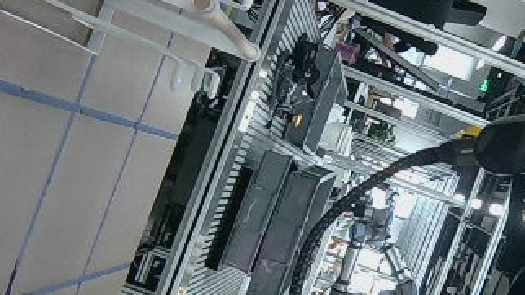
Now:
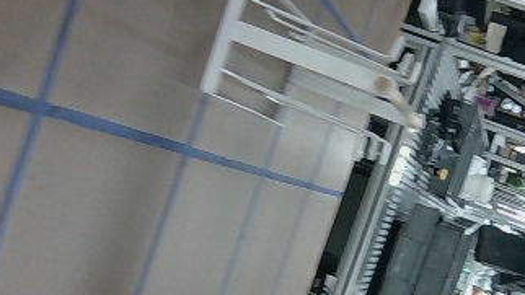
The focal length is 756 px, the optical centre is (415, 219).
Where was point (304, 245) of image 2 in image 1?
[133, 191]
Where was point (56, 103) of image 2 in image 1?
out of view
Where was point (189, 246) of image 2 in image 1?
out of view
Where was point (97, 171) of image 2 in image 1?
out of view
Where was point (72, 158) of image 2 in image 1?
out of view
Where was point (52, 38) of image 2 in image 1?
out of view
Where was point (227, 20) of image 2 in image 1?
out of view
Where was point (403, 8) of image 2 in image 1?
out of view
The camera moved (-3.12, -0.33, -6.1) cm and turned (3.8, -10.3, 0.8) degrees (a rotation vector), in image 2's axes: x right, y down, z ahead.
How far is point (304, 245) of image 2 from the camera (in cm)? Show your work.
Same point in image 1: (133, 191)
Lens distortion: small
With the camera's turn undone = (133, 191) rotated by (-3.8, 10.3, -0.8) degrees = (280, 244)
Shift in x = 280 - 304 = -24 px
Pixels from centre = 280 - 415 = -135 px
Depth = (focal length × move right - pixels from centre × move ahead) / shift = (756 × (-3.12) - (-135) × (-6.1)) / (-24) = (-2358.72 - 823.5) / (-24) = -3182.22 / (-24) = 132.6 cm
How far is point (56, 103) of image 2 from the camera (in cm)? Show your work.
Same point in image 1: out of view, so can't triangulate
Depth ≈ 52.3 cm
